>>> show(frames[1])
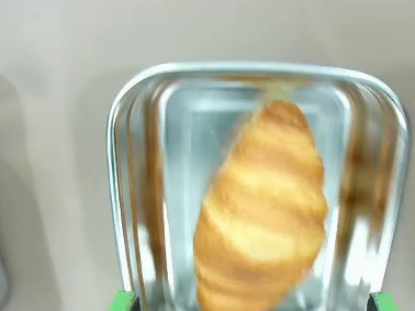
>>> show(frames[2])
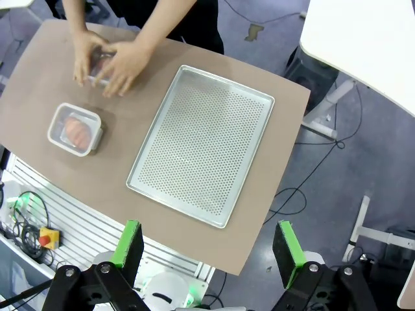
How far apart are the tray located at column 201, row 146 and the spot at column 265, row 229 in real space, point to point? 1.033 m.
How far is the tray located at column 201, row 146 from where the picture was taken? 0.661 m.
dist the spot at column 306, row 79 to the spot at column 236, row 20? 0.867 m.
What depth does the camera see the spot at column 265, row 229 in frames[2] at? 1.473 m.
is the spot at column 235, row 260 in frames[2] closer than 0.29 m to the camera No.
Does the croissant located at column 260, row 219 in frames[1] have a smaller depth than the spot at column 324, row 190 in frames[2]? Yes.
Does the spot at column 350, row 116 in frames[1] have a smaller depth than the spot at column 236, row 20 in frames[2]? Yes.
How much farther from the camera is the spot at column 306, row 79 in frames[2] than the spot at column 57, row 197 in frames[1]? 1.048 m.
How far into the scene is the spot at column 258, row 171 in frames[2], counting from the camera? 0.645 m.
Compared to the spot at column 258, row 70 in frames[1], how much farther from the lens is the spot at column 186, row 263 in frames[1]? 0.089 m.
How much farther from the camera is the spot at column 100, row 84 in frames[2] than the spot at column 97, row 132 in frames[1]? 0.484 m.
